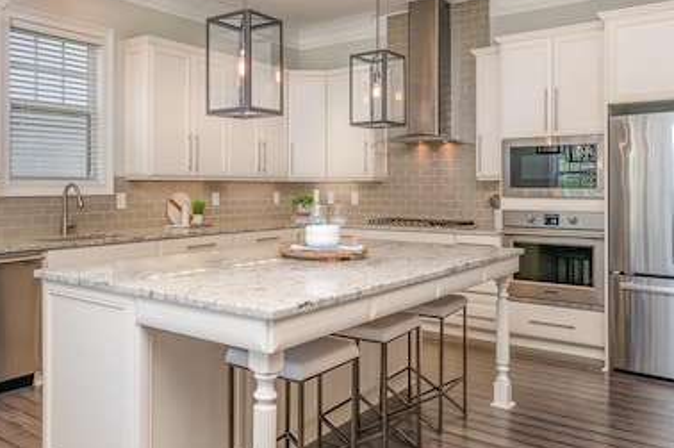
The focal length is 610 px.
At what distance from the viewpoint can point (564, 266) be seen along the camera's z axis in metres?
4.76

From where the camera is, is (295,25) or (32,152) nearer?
(32,152)

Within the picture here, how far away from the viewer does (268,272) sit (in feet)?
8.28

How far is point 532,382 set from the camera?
13.7 ft

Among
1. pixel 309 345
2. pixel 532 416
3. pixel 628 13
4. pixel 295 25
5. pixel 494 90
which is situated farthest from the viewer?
pixel 295 25

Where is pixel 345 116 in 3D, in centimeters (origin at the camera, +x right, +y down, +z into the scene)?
(7, -107, 607)

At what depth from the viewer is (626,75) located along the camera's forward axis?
14.4 feet

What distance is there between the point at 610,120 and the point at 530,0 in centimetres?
142

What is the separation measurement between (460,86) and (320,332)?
410cm

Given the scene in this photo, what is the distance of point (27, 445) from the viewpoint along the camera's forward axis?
2.91 meters

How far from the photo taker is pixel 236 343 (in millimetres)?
1890

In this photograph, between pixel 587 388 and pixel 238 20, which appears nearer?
pixel 238 20

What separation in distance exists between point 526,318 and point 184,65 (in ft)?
11.1

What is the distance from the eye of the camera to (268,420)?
6.48 feet

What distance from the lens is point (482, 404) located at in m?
3.74

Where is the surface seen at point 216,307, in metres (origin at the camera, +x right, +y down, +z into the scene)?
(-0.37, 0.26, 1.88)

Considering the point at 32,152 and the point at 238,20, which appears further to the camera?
the point at 32,152

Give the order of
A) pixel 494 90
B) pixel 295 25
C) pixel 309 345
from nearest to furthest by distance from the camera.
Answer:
pixel 309 345
pixel 494 90
pixel 295 25

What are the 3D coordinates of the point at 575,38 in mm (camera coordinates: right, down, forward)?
(1759, -1393, 4689)

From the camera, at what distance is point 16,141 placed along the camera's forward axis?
160 inches

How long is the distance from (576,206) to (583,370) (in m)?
1.16

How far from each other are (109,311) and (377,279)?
1.00 m

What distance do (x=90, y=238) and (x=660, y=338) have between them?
393 centimetres
